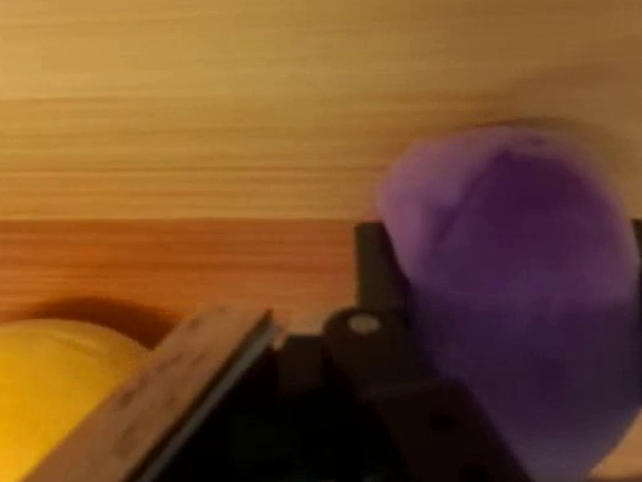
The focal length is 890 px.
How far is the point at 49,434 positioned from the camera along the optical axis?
0.617 feet

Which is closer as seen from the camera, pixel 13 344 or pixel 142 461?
pixel 142 461

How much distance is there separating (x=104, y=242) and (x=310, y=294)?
0.168 ft

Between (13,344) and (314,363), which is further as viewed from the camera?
(13,344)

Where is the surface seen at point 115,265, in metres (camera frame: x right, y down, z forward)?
(-0.050, 0.006, 0.221)

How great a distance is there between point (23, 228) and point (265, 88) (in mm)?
73

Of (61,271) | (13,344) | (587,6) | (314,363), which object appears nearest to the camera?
(314,363)

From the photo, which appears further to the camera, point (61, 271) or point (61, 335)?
point (61, 271)

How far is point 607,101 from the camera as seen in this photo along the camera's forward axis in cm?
18.0

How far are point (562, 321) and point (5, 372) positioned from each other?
0.12 meters

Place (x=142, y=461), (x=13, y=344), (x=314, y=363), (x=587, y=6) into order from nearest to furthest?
(x=142, y=461) < (x=314, y=363) < (x=587, y=6) < (x=13, y=344)

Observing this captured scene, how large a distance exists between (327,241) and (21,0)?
8.5 cm

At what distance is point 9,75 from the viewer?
0.20 metres

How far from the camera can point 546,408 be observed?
5.53 inches

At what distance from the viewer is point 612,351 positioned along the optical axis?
0.14 metres

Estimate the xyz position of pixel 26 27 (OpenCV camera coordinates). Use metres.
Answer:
(-0.064, -0.046, 0.192)

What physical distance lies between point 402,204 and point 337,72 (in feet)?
0.14

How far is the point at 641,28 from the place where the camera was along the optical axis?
172 millimetres

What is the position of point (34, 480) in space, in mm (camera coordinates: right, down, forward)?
(-30, 25, 97)

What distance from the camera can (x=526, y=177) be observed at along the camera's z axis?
0.501 ft

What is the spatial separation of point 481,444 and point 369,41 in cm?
10.8

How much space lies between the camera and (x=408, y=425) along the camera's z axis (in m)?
0.10

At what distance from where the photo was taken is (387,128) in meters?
0.19
